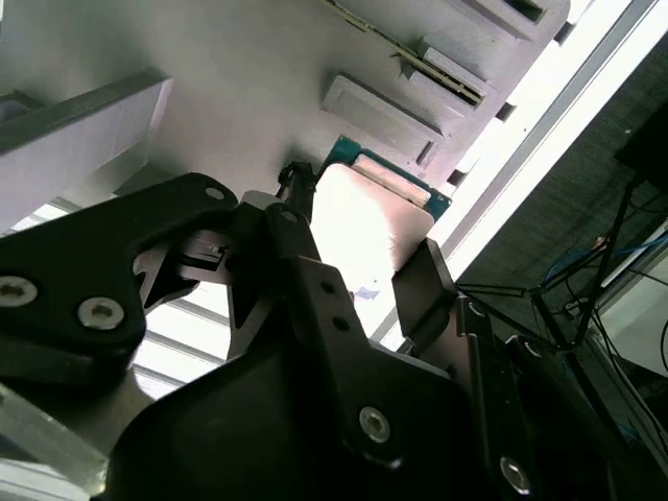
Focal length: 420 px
Q: The spot at pixel (651,312) — depth?
A. 53.8 centimetres
B. 114.2 centimetres
A: B
Q: Which lies at a shorter distance from the camera: the spot at pixel (99,355) or the spot at pixel (225,24)?
A. the spot at pixel (225,24)
B. the spot at pixel (99,355)
A: B
Q: I want the one farther from the camera, the spot at pixel (518,397) or the spot at pixel (549,268).
A. the spot at pixel (518,397)
B. the spot at pixel (549,268)
A: B
